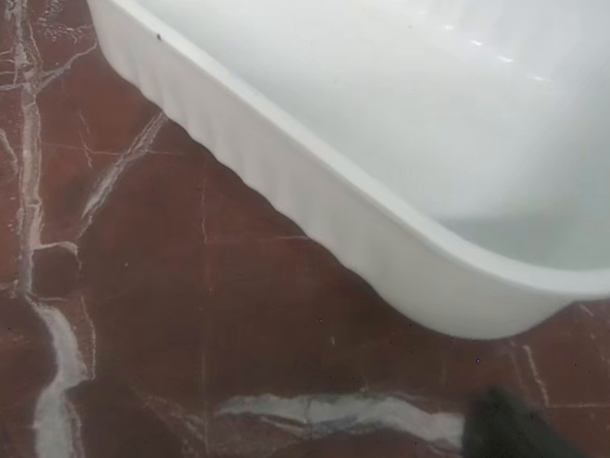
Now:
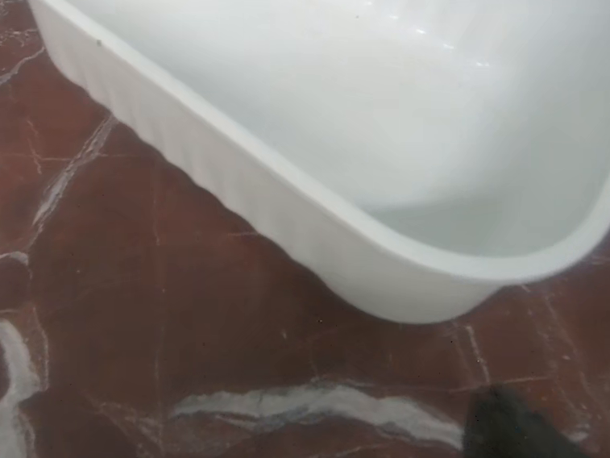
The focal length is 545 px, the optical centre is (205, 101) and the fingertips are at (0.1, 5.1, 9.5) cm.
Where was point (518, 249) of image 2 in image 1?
[593, 263]
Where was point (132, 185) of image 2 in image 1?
[181, 182]
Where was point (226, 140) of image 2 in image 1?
[286, 138]
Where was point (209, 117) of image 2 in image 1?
[271, 110]
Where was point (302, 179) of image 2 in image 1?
[367, 176]
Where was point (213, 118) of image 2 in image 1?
[276, 111]
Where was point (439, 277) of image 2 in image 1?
[503, 289]
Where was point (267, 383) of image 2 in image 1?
[316, 389]
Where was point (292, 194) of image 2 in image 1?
[353, 195]
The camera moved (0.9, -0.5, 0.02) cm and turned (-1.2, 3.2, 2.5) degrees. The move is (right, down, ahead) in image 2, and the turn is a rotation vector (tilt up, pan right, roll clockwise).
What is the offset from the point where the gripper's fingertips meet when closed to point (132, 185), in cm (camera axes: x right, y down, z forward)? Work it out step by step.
Same point in image 1: (181, 182)
Lens distortion: small
With the camera's turn undone = (181, 182) rotated by (1.2, -3.2, -2.5) degrees = (154, 172)
Disparity in x = 154 - 132 = 22 px
Pixels from centre = 154 - 205 = -51 px
Depth = (focal length · move right - pixels from centre · move ahead) / disparity = (545 · 0.9 - (-51) · 0.02) / 22 = (490.5 - (-1.02)) / 22 = 491.52 / 22 = 22.3 cm
Right of the camera ≈ -3.0 cm
Down from the camera ≈ 3.2 cm
From the fingertips = (right, down, depth) - fingertips = (-3.0, 3.2, 22.3) - (0.1, 5.1, 9.5) = (-3.1, -1.9, 12.8) cm
Would closing now pinch that exact spot? no
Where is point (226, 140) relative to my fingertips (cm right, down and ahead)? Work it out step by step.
Same point in image 1: (286, 138)
Lens distortion: small
With the camera's turn undone = (286, 138) rotated by (1.2, -3.2, -2.5) degrees = (256, 123)
Disparity in x = 256 - 226 = 30 px
Pixels from centre = 256 - 205 = 51 px
Depth = (focal length · move right - pixels from centre · move ahead) / disparity = (545 · 0.9 - 51 · 0.02) / 30 = (490.5 - 1.02) / 30 = 489.48 / 30 = 16.3 cm
Right of the camera = (x - centre x) · depth / focal length = (226 - 205) · 16.3 / 545 = 0.6 cm
Down from the camera = (y - centre y) · depth / focal length = (140 - 101) · 16.3 / 545 = 1.2 cm
From the fingertips = (right, down, depth) - fingertips = (0.6, 1.2, 16.3) - (0.1, 5.1, 9.5) = (0.5, -3.9, 6.8) cm
Would closing now pinch that exact spot? no
